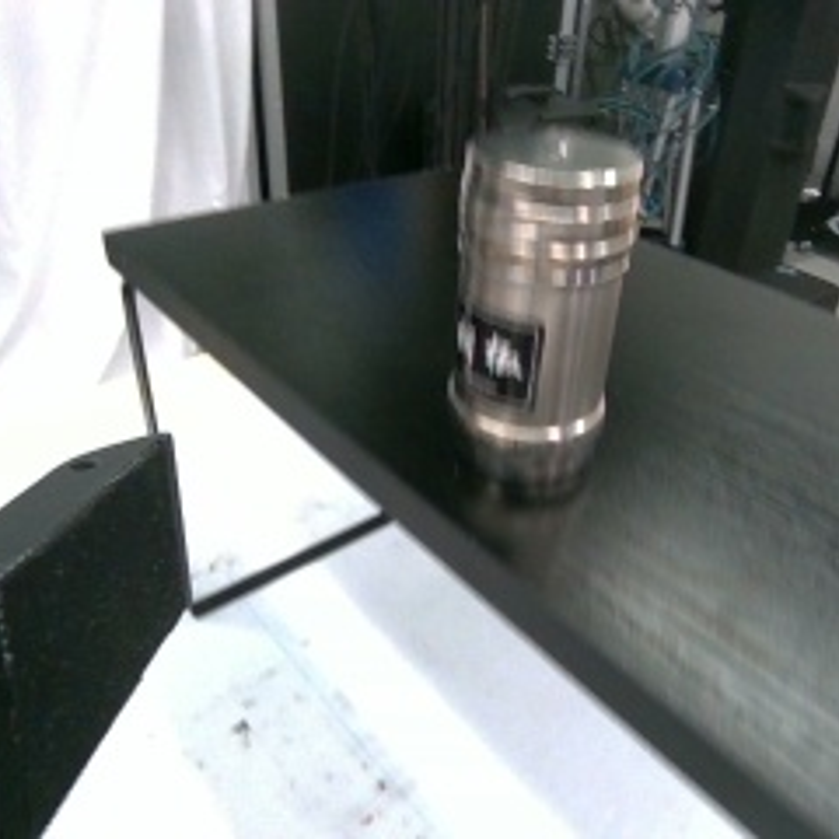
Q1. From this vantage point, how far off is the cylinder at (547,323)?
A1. I'd say 17.2 centimeters.

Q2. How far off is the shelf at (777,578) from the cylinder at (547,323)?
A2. 7.9 centimeters

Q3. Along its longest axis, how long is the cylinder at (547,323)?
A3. 9.1 centimeters or so.

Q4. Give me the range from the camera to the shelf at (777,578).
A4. Maybe 17.4 centimeters.

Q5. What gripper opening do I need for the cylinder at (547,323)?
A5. Somewhere near 3.7 centimeters.

